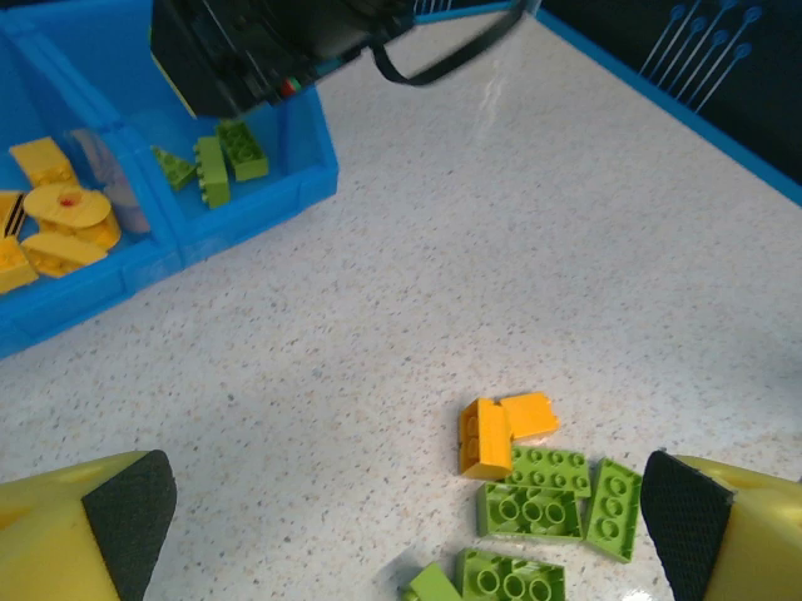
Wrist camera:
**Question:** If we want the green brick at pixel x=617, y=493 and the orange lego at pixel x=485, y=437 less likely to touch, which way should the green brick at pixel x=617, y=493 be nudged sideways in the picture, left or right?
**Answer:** right

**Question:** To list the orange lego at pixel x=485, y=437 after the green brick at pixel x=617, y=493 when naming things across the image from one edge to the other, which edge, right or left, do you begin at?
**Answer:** right

